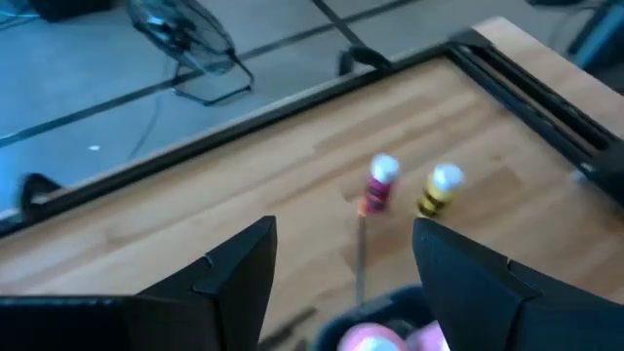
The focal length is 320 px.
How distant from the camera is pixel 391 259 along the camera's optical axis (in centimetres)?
40.6

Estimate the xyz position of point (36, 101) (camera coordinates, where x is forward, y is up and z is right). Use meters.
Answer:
(1.793, 0.437, -1.593)

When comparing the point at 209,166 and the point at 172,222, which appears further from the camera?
the point at 209,166

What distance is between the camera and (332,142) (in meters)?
0.508

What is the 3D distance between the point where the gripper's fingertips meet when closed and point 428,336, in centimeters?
18.2

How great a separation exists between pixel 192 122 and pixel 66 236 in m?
1.338

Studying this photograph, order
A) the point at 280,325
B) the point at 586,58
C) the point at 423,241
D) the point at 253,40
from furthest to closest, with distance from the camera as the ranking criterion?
the point at 253,40, the point at 586,58, the point at 280,325, the point at 423,241

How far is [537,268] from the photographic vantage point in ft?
1.294

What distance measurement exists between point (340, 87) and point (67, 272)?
1.607 feet

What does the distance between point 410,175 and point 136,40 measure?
7.459 ft

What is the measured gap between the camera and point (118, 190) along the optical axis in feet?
1.548

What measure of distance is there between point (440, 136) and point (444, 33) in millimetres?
1888

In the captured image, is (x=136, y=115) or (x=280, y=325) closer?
(x=280, y=325)

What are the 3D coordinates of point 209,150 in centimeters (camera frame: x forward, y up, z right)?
(50.4, 4.4, -16.7)

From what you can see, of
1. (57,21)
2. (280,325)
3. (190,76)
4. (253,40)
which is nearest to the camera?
(280,325)

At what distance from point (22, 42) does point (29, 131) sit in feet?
2.888

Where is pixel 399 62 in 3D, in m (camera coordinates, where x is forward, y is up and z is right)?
(0.581, 0.213, 0.158)

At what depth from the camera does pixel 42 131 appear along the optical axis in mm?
1674

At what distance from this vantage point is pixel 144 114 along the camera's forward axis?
1.721m

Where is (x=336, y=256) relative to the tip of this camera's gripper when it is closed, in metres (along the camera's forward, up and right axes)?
(0.301, -0.084, 0.020)

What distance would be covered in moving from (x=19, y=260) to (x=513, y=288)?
56.8cm

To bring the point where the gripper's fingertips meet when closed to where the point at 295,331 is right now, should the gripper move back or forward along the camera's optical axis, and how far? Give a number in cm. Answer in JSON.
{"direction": "forward", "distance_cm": 25.5}

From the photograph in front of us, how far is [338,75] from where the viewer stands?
612 mm

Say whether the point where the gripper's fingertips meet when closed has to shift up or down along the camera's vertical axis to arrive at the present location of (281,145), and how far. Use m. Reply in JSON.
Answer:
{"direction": "up", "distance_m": 0.071}

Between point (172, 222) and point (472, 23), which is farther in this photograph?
point (472, 23)

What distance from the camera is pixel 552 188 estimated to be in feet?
1.488

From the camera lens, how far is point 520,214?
434 mm
